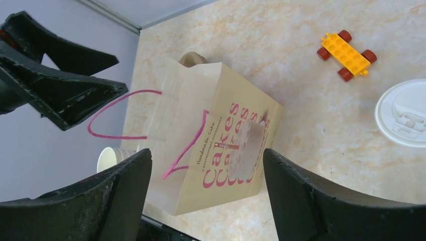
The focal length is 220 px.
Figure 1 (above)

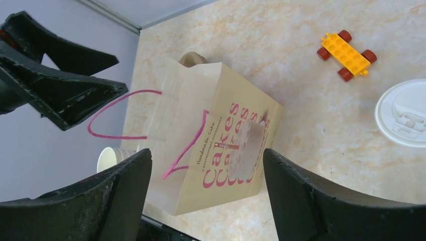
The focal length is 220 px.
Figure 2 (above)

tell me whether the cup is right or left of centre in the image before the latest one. left
